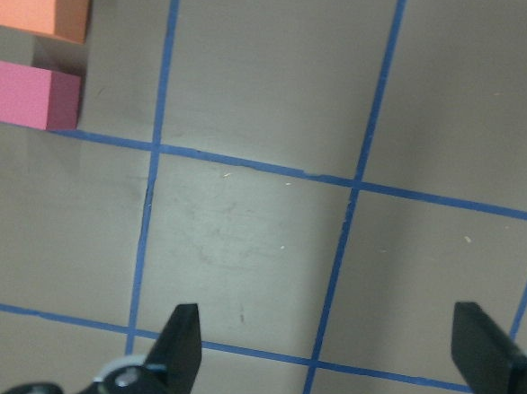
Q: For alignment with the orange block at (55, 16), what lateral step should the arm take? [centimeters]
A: 25.2 centimeters to the left
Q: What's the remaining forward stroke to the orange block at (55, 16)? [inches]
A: 11.2 inches
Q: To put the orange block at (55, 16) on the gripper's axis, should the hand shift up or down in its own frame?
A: up
